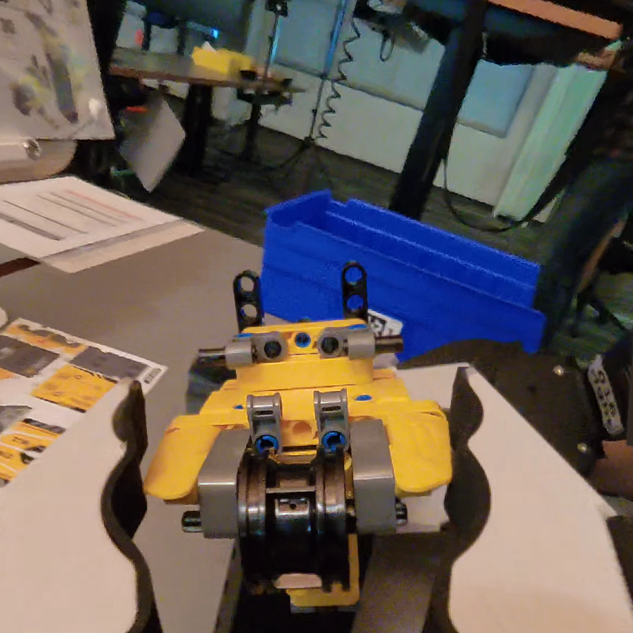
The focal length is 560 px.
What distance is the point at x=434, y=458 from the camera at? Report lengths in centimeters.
12
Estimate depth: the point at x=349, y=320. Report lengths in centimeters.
17
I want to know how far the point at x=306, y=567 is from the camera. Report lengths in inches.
4
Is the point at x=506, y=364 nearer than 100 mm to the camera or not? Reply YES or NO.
NO
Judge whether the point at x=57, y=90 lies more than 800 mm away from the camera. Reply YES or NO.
NO
